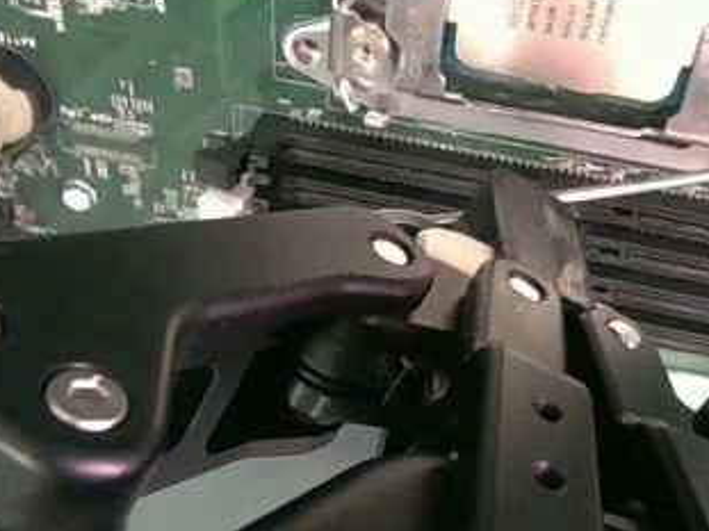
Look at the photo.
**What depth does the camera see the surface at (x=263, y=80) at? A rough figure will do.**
181 mm

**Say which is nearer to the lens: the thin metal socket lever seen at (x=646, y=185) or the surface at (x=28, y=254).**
the surface at (x=28, y=254)

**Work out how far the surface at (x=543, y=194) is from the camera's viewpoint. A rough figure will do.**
152 mm

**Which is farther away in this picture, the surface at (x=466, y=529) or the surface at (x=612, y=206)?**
the surface at (x=612, y=206)

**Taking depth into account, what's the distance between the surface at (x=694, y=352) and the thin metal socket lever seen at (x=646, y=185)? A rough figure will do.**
47 mm

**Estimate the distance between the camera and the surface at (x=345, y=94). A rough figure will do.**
172 mm

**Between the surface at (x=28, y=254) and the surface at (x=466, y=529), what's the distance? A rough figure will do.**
46 mm

